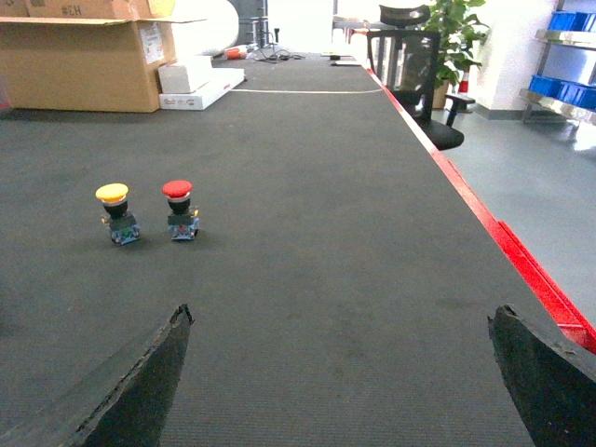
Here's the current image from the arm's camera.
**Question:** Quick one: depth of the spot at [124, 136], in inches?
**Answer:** About 37.3 in

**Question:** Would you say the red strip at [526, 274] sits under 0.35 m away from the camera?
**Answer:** No

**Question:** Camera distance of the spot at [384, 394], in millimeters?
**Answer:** About 322 mm

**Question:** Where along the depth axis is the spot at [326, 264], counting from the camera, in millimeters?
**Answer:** About 484 mm

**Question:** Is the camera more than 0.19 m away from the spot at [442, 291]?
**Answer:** Yes

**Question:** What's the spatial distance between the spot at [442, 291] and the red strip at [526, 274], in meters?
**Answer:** About 0.126 m

